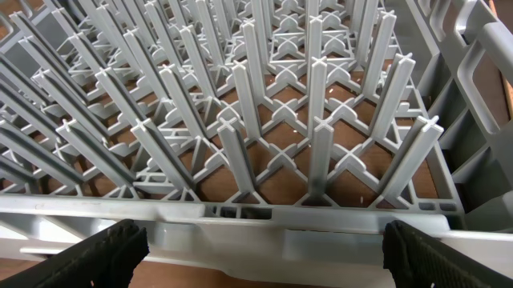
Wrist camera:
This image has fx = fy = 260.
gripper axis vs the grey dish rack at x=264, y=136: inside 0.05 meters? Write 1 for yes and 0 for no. 1
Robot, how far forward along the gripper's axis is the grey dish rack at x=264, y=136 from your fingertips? Approximately 0.154 meters.
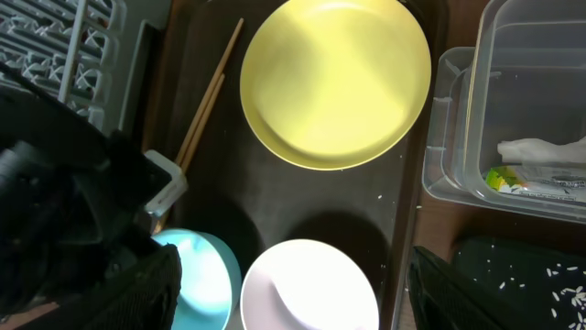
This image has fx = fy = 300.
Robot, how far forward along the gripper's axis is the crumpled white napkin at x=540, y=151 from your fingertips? Approximately 0.145 meters.
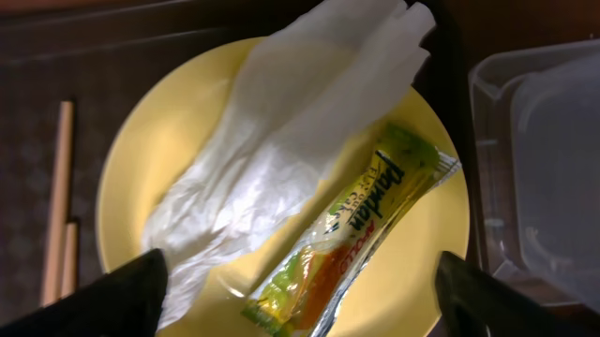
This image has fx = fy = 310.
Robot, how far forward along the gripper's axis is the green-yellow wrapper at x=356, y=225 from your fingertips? Approximately 0.059 meters.
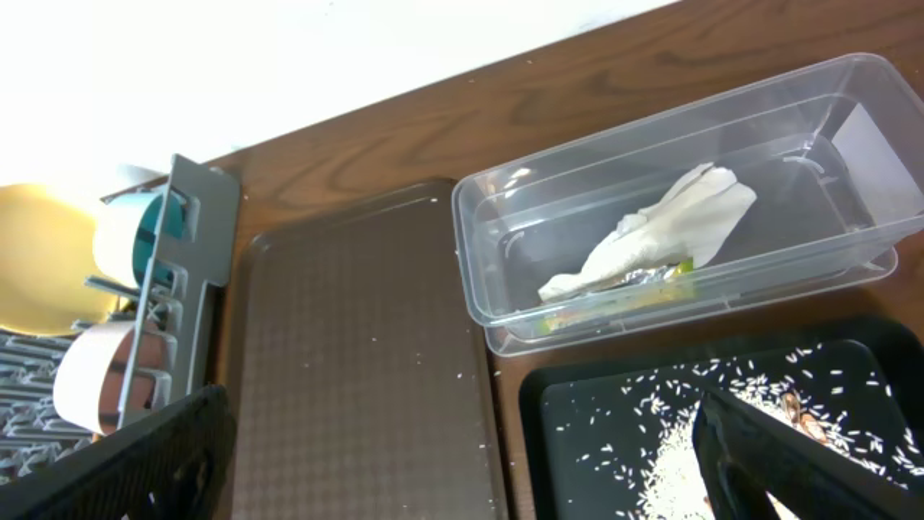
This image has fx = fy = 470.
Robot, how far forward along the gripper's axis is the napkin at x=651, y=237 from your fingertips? Approximately 0.290 meters.
